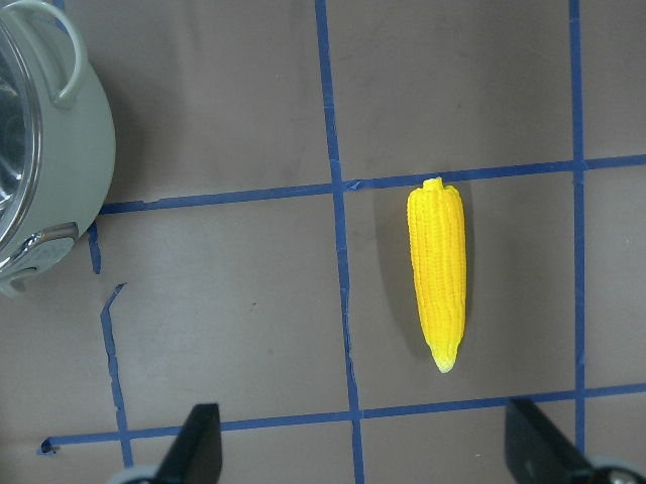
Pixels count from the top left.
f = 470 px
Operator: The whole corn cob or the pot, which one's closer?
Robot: the pot
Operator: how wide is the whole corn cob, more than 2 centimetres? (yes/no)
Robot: yes
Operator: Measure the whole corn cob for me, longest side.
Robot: 18.7 centimetres
